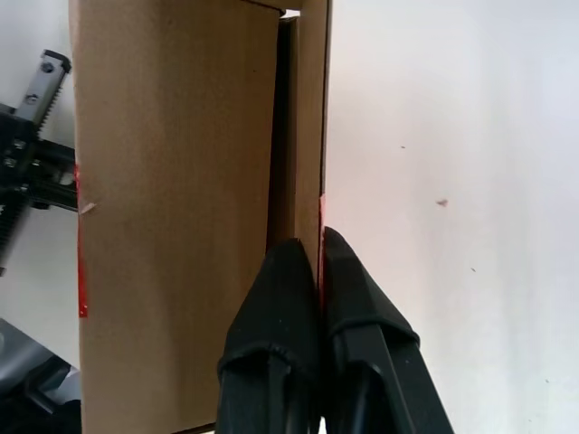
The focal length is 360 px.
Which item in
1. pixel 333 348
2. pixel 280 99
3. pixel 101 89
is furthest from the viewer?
pixel 280 99

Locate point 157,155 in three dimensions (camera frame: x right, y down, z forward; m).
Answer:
(-0.034, -0.016, 0.096)

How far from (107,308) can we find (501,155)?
0.691ft

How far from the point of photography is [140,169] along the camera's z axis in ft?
0.309

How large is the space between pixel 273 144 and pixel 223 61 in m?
0.030

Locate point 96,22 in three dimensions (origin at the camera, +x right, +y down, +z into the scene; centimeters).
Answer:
(-4.5, -4.6, 8.5)

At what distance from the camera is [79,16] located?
8.3cm

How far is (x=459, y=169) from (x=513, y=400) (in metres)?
0.133

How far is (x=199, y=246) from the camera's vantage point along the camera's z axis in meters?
0.105

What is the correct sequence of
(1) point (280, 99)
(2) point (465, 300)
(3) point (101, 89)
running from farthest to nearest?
1. (2) point (465, 300)
2. (1) point (280, 99)
3. (3) point (101, 89)

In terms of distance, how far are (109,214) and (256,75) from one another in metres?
0.060

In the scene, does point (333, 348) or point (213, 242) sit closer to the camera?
point (333, 348)

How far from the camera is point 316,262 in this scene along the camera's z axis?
0.246 feet

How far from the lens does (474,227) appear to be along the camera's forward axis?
20.0 cm

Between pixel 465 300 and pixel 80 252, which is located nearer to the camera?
pixel 80 252

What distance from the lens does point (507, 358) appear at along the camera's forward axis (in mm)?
194

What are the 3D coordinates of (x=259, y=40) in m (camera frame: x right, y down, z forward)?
(-0.007, -0.054, 0.110)

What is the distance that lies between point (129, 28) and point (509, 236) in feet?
0.684

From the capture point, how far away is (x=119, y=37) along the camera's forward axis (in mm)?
88

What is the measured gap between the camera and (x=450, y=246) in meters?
0.201

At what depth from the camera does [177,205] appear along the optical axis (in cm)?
10.1

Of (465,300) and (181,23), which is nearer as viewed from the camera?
(181,23)

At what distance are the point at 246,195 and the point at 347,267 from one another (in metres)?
0.050
